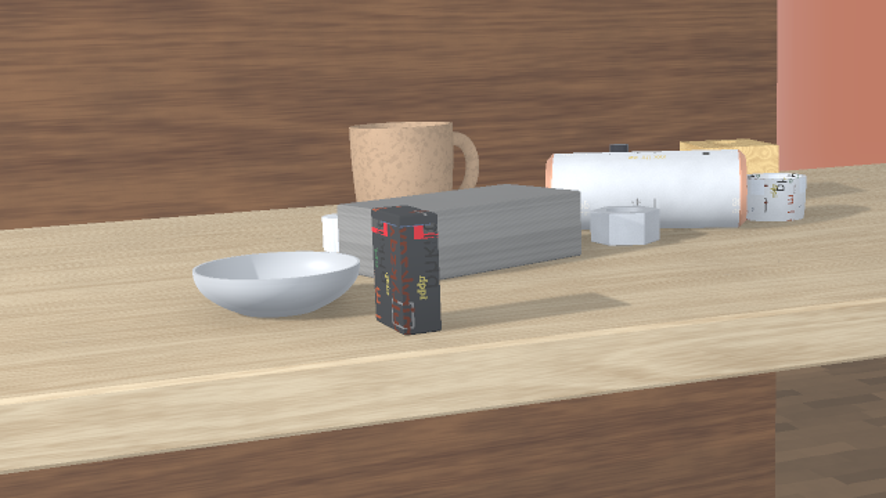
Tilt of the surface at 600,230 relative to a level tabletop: 90°
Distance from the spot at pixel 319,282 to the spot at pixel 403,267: 5.8 centimetres
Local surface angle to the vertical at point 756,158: 0°
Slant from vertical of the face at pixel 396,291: 0°
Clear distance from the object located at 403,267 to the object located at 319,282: 2.2 centimetres
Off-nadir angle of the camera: 81°
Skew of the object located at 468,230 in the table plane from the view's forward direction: 53°
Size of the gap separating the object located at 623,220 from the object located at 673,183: 1.0 centimetres
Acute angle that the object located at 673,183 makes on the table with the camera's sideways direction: 10°
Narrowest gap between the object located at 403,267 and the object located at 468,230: 8.1 centimetres
